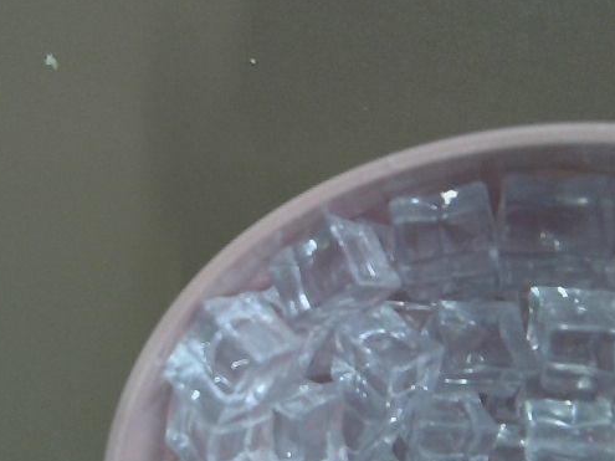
The ice at pixel 445,244: how wide, in cm? Answer: about 2.5 centimeters
Report the depth value at the ice at pixel 445,244. Use cm. Answer: about 14.8 centimeters
